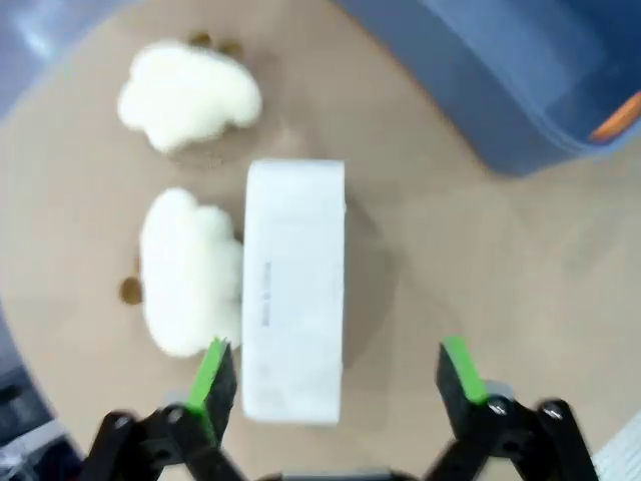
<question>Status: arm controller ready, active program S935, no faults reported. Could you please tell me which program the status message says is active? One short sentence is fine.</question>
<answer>The active program is S935.</answer>
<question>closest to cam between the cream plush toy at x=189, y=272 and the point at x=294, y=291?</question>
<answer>The point at x=294, y=291</answer>
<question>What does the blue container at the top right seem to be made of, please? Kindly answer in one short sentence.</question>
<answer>It looks like it may be made of plastic.</answer>
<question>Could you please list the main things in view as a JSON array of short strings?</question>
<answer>["white rectangular block", "cream cloud-shaped object", "cream cloud-shaped object", "blue container", "black gripper fingers with green strips", "round tan surface"]</answer>
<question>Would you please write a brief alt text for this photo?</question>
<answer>Gripper above a table with assorted objects</answer>
